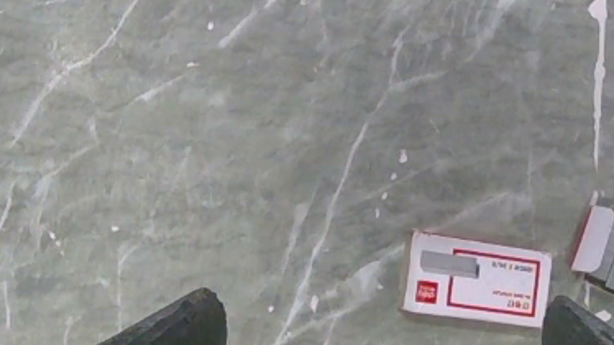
is the red-and-white box thinner than 2 cm across
Yes or no? -> No.
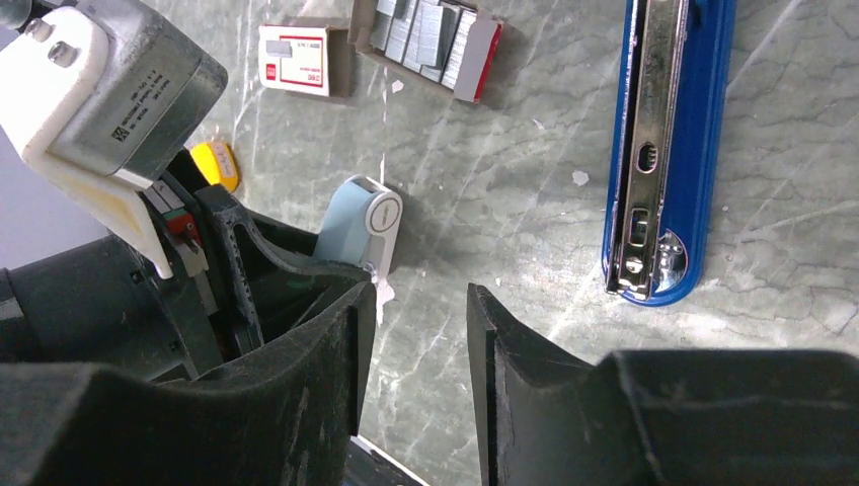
is the box near (305, 53) thinner than 2 cm across
Yes or no? -> No.
